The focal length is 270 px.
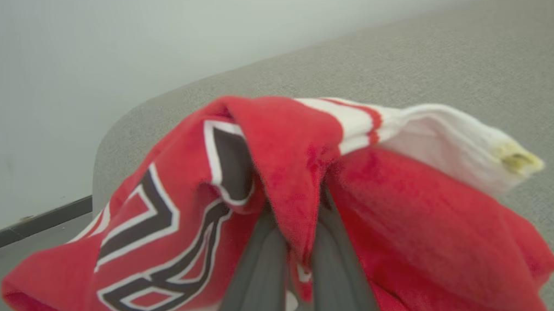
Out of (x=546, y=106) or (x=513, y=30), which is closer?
(x=546, y=106)

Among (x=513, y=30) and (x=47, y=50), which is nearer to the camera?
(x=513, y=30)

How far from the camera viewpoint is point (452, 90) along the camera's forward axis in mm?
255

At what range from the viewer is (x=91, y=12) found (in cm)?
39.7

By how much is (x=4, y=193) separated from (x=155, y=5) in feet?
1.479

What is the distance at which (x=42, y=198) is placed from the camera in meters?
0.551

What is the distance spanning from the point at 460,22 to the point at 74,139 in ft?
2.071

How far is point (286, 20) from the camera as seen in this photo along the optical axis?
516 millimetres

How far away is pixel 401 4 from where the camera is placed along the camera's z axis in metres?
0.588

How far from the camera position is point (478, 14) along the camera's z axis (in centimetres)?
36.4

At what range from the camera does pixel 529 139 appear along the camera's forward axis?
8.11 inches

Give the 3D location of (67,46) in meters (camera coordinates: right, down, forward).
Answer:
(-0.299, -0.155, 0.410)

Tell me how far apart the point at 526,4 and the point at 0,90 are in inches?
29.76

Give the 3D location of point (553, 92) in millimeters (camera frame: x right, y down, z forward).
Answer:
(255, -60, 240)

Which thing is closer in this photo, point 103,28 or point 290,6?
point 103,28

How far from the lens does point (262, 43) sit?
528 mm

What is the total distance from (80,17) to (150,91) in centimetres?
14.0
